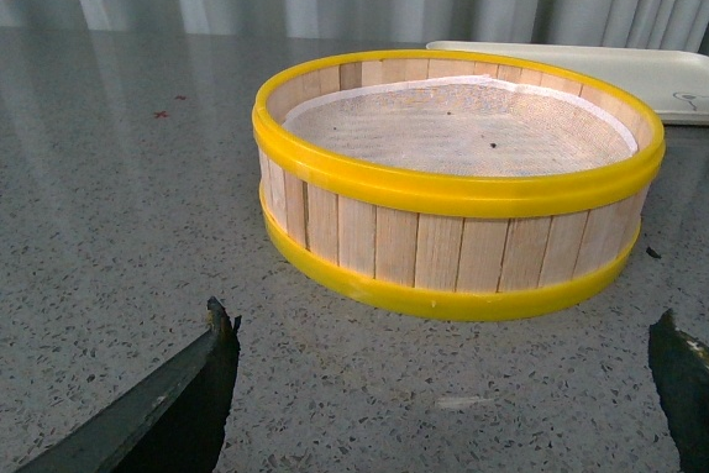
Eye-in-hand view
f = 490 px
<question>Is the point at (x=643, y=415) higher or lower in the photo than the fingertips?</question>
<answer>lower</answer>
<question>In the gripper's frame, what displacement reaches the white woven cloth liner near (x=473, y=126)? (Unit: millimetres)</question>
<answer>right: 45mm, down: 34mm, forward: 251mm</answer>
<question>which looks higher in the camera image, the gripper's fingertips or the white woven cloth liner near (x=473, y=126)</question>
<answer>the white woven cloth liner near (x=473, y=126)</answer>
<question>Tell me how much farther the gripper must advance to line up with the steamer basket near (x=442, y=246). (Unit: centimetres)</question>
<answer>approx. 8.9cm</answer>
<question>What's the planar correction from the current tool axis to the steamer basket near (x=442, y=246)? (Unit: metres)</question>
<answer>right: 0.010m, down: 0.031m</answer>
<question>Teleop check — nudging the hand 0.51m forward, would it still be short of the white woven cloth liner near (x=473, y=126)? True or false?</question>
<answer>false</answer>
